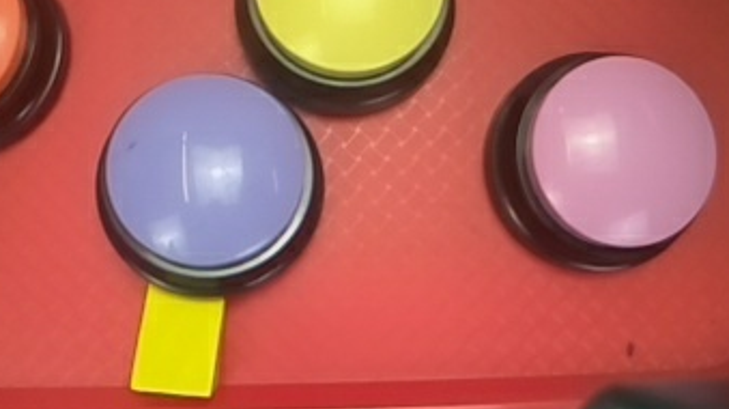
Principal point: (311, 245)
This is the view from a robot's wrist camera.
Can you work out the 3D position of the yellow wedge relative to the camera? Please use x right, y down, z forward and give the numbers in m.
=> (-0.050, 0.038, 0.268)
